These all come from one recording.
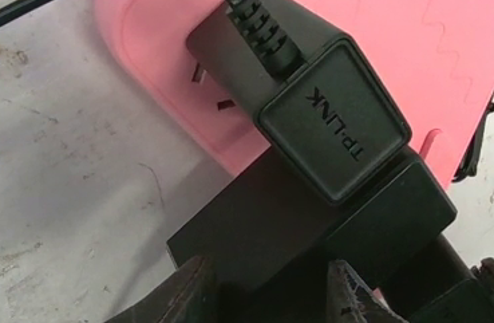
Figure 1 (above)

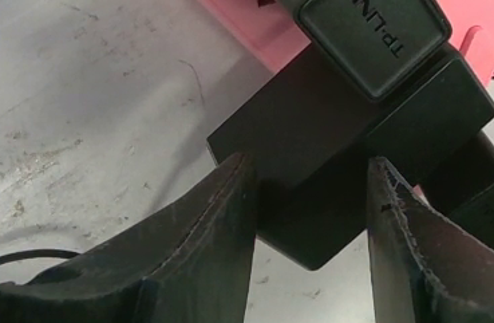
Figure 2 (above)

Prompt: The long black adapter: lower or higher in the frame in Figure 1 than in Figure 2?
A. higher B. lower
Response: B

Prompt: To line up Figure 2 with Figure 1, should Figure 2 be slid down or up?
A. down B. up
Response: A

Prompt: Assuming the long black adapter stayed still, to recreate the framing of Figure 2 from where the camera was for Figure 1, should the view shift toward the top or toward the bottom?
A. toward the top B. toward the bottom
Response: B

